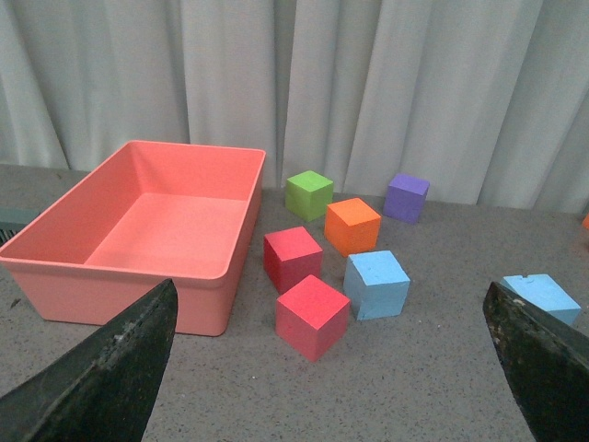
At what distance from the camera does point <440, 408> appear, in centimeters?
36.8 cm
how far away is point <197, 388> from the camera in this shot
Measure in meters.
0.373 m
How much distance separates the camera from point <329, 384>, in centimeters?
38.4 cm
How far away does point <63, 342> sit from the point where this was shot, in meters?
0.408 m
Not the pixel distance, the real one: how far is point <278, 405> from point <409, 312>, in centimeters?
21.0 cm
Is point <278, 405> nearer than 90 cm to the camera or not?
Yes
